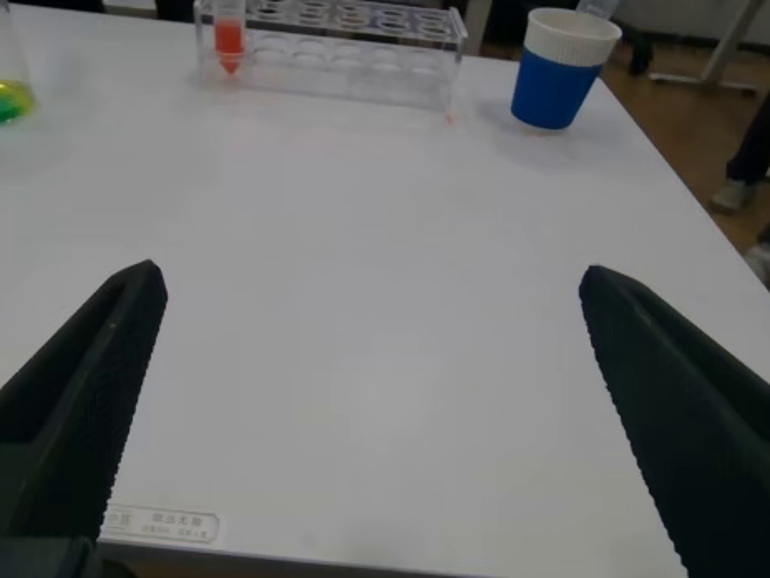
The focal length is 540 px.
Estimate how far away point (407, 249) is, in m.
0.355
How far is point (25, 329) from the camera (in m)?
0.276
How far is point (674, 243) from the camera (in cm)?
39.3
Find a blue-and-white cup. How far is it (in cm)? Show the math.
Position in the image: (571, 39)
Endpoints: (522, 62), (597, 77)
Span in the image = √((597 − 522)² + (77 − 62)²) = 76 px
Physical span ≈ 6.4 cm
Depth = focal length × physical span / span in the image = 540 × 6.4 / 76 = 45.5 cm
